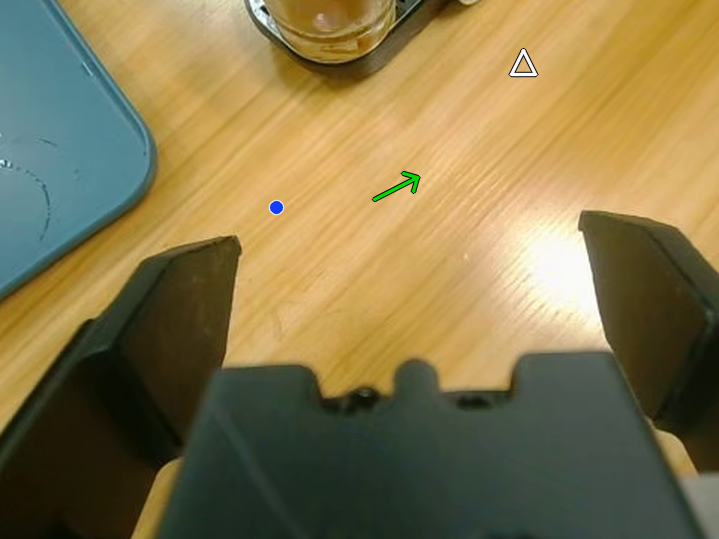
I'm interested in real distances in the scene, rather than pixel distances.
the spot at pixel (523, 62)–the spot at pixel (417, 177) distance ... 10 cm
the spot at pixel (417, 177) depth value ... 25 cm
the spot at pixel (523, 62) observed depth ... 25 cm
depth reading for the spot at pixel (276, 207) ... 25 cm
